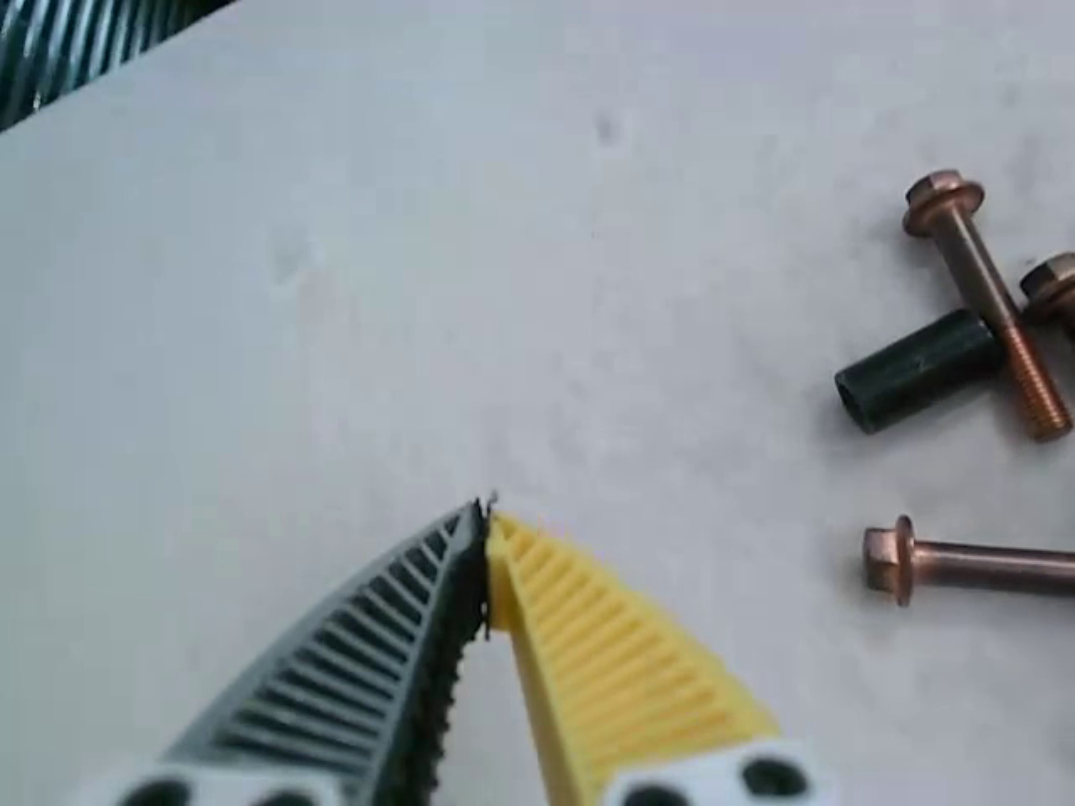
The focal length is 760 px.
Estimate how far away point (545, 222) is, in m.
0.275
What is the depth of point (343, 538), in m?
0.265
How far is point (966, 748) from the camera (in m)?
0.172
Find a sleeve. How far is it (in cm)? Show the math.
Location: (919, 371)
Edges: (902, 337), (933, 399)
Apparent size = √((933 − 902)² + (399 − 337)²) = 69 px
Physical size ≈ 1.8 cm
Depth = focal length × physical size ÷ apparent size = 760 × 1.8 ÷ 69 = 19.8 cm
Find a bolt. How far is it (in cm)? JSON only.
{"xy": [966, 563], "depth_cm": 17.6}
